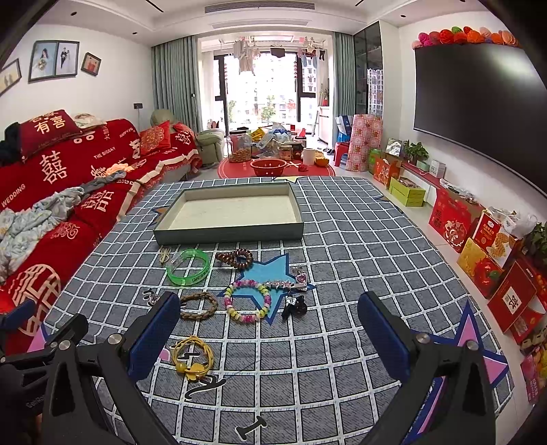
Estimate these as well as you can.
The camera sees the point at (x=303, y=291) at a depth of 29 cm.
Relative to the point at (x=210, y=96), the point at (x=305, y=116) is further back by 67 cm.
The front-to-back separation from the point at (x=244, y=307) back to the point at (x=249, y=200) is 27 cm.
The distance separating the point at (x=174, y=314) and the point at (x=403, y=81) is roughly 320 cm.
Given the point at (x=403, y=81) and the point at (x=174, y=314), the farther one from the lens is the point at (x=403, y=81).
The distance of the point at (x=244, y=307) from the point at (x=305, y=116) is about 507 cm.
The segment joining the point at (x=249, y=200) and the point at (x=210, y=96) has a length of 441 cm.
